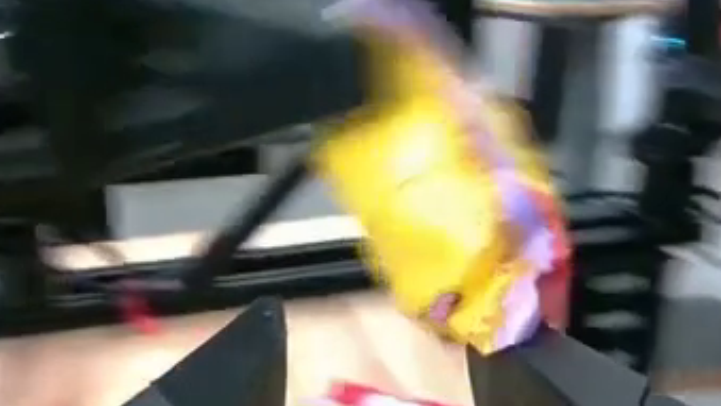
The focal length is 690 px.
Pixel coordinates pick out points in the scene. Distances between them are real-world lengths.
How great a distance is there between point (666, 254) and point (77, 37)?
648 millimetres

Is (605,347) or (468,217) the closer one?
(468,217)

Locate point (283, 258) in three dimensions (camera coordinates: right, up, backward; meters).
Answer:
(-0.070, -0.050, -0.617)

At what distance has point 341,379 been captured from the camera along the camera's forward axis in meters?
0.438

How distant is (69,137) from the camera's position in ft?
0.464

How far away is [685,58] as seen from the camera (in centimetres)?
59.6

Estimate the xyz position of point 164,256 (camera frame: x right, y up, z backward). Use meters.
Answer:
(-0.186, -0.050, -0.641)

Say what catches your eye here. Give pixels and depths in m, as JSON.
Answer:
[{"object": "yellow candy", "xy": [449, 200], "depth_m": 0.103}]

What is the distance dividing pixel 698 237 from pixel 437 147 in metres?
0.666

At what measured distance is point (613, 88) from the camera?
242.0 cm

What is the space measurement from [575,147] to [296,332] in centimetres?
210.0

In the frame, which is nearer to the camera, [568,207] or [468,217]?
[468,217]

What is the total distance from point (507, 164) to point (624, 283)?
61.4cm

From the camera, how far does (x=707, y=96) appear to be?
59.4 centimetres

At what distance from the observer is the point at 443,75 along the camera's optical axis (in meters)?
0.112

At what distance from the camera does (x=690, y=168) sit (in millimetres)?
656

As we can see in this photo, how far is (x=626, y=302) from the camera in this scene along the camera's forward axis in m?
0.677

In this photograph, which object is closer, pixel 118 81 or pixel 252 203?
pixel 118 81
